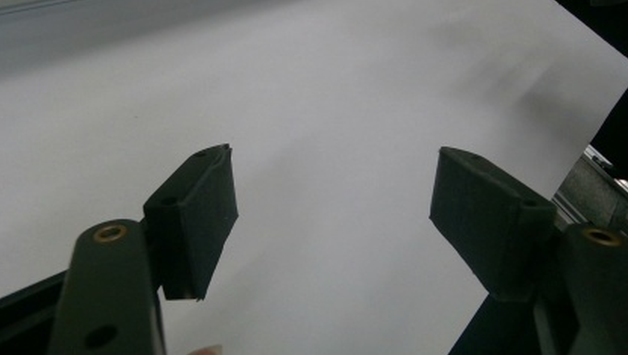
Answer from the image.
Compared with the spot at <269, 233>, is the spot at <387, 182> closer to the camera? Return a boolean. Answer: False
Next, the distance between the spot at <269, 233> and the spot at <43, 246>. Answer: 10.1 centimetres
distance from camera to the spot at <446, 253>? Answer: 20.7 centimetres
